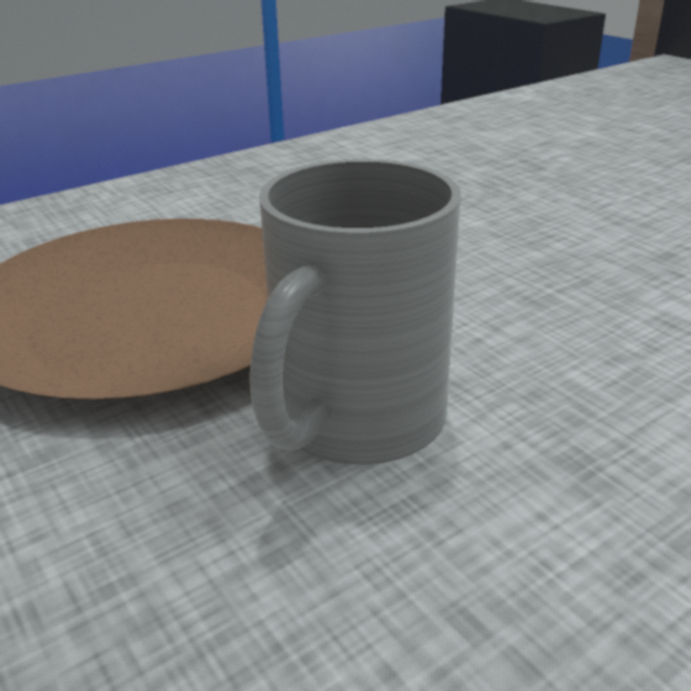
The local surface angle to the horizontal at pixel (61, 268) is 22°.
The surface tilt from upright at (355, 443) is 0°.
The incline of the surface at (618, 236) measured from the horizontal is 0°.
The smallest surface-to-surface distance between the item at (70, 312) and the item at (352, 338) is 5 mm.
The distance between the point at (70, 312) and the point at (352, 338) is 188 mm.
